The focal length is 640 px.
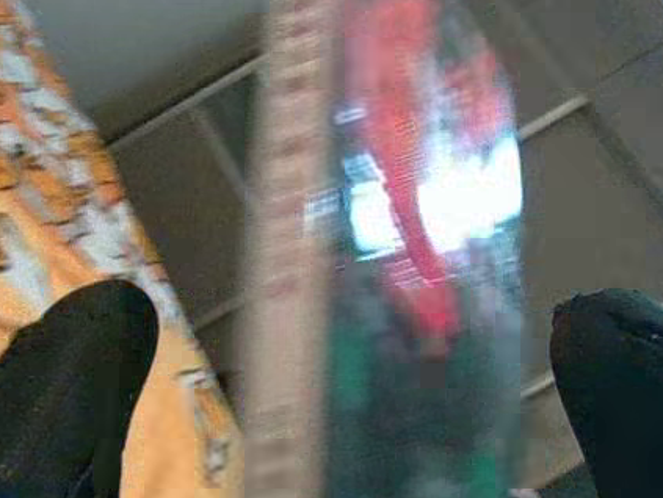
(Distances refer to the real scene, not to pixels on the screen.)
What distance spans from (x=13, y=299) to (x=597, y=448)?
0.55 meters

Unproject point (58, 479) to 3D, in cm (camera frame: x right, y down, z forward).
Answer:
(-2.9, 2.4, 6.6)

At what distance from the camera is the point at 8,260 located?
567 mm

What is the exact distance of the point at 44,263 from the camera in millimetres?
688

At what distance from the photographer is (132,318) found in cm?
9.0

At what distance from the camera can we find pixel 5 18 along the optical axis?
1117mm

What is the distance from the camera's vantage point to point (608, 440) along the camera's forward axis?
8.3 cm

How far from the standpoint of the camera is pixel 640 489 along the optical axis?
7.7cm

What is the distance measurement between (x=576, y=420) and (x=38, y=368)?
0.07m

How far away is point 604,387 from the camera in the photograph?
8.6 cm

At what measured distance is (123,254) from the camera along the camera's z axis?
1035 mm

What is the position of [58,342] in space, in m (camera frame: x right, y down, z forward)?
(-0.033, 0.011, 0.076)

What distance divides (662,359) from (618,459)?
0.01 m

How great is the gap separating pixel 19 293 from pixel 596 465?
1.845 ft

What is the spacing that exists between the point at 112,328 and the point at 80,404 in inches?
0.60

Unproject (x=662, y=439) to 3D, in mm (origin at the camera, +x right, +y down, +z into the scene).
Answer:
(38, 22, 75)

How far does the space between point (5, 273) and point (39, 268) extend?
11.7 cm

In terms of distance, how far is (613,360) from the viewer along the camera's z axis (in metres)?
0.09
